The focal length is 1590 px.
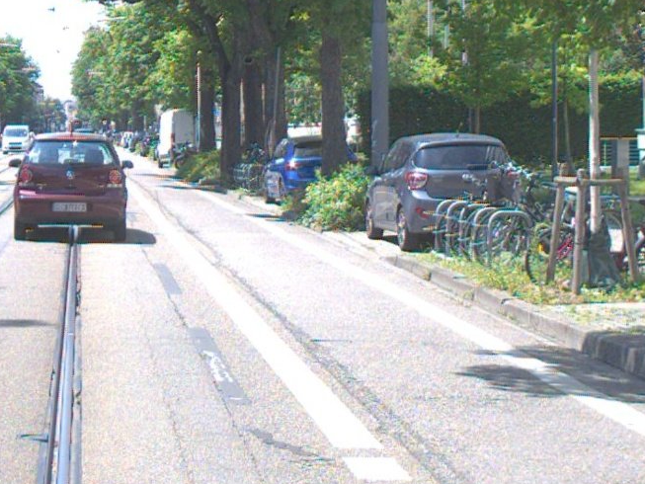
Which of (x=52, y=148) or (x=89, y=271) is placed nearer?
(x=89, y=271)

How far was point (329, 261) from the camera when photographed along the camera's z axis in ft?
63.5

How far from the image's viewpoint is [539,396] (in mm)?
9932

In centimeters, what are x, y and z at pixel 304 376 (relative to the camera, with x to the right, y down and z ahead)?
(-12, 83, 1049)

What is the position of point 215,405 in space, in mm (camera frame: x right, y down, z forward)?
(-614, 891, 9177)

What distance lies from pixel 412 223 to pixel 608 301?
733cm

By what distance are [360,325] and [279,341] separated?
1358mm

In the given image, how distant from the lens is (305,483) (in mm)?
7217

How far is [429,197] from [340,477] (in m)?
14.0

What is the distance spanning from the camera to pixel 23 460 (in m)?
7.56

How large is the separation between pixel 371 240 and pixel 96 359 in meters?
12.4

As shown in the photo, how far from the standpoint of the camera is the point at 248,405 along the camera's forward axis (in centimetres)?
931

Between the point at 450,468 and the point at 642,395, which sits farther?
the point at 642,395

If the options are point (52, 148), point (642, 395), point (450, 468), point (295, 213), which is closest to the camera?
point (450, 468)

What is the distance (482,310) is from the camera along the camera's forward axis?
14630 mm

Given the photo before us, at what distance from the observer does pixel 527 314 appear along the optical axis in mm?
14285

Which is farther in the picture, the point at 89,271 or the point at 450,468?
the point at 89,271

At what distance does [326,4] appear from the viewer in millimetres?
30079

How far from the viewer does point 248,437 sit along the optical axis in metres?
8.30

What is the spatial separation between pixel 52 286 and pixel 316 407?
22.8 ft

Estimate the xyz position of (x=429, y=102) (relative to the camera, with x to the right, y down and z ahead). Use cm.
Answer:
(353, -447, 5380)

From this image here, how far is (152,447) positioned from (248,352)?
340 centimetres

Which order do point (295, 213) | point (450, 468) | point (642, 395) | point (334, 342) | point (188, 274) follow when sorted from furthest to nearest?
point (295, 213), point (188, 274), point (334, 342), point (642, 395), point (450, 468)
